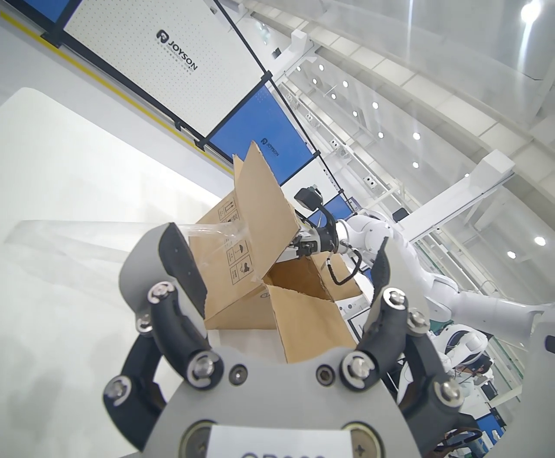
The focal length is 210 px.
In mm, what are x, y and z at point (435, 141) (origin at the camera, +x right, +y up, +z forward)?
(5428, 3114, 7070)

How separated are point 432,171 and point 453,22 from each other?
438.5cm

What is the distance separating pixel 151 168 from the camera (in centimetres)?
52.6

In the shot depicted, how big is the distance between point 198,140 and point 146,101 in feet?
2.08

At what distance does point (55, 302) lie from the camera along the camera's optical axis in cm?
23.1

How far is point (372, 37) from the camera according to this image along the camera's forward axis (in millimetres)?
6470

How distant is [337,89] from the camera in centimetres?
810.3

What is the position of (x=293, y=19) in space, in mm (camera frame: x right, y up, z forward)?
(414, 7933, 7347)

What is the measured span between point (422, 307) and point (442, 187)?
921.2 centimetres

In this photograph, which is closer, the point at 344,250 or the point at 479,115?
the point at 344,250

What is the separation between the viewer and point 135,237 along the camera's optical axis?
1.237 ft

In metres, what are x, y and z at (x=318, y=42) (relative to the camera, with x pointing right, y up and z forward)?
(1.354, 7.162, 7.586)

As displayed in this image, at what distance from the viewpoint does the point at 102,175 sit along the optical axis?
1.279 feet

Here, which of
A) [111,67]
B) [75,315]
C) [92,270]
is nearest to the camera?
[75,315]

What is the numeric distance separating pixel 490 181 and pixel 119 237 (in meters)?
8.50

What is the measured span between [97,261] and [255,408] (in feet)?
1.18

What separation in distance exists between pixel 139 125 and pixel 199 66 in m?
0.84

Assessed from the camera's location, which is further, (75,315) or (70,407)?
(75,315)

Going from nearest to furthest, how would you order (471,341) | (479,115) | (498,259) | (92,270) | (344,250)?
1. (92,270)
2. (344,250)
3. (471,341)
4. (479,115)
5. (498,259)

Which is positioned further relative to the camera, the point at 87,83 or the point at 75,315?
the point at 87,83

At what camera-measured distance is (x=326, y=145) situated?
304.45 inches

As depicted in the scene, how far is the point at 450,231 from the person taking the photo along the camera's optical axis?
7849 millimetres

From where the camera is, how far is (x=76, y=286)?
258mm
